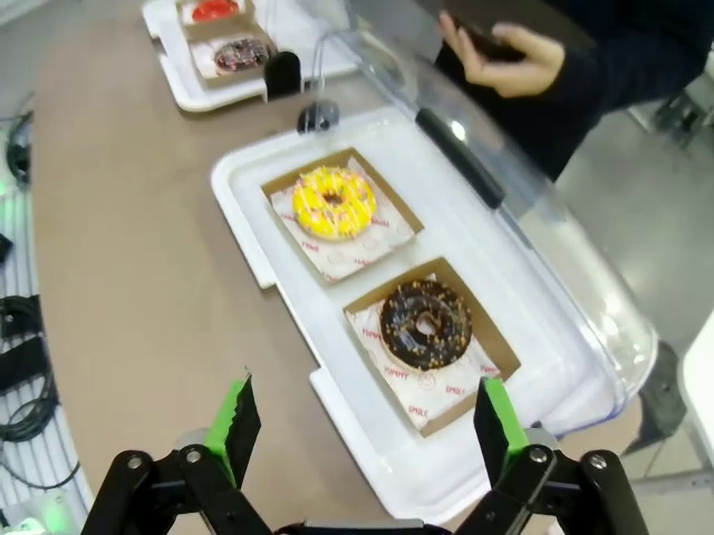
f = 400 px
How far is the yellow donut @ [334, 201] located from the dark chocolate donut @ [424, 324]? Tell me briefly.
It's about 17.1 cm.

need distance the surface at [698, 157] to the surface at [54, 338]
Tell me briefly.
roughly 388.2 cm

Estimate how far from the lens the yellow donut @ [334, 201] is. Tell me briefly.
The yellow donut @ [334, 201] sits about 44.7 cm away.

